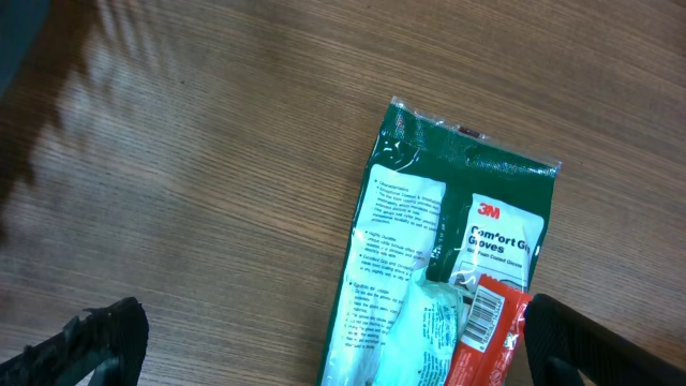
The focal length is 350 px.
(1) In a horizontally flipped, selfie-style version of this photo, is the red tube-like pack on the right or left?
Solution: Left.
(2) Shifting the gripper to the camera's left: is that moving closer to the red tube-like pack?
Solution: No.
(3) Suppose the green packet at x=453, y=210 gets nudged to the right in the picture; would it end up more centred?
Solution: No.
